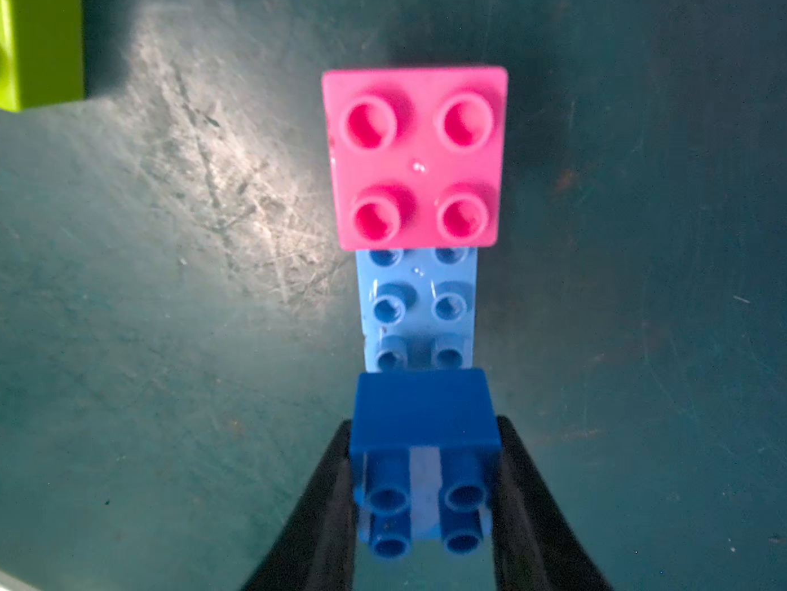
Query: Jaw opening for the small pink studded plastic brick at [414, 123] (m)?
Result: About 0.03 metres.
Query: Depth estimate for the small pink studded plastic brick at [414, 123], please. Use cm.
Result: About 7 centimetres.
